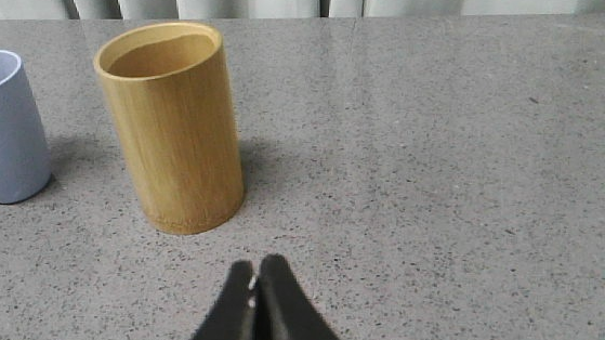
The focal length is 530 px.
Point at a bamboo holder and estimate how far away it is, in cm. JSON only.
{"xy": [152, 62], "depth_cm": 37.7}
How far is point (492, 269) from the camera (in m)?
0.334
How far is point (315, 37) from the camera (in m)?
0.626
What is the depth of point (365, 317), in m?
0.314
